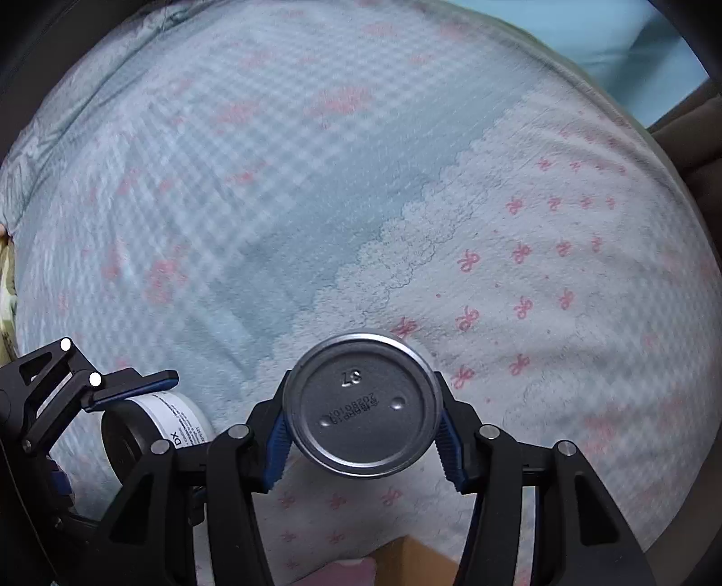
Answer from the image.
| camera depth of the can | 8.9 centimetres |
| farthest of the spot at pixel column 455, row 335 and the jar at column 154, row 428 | the spot at pixel column 455, row 335 |
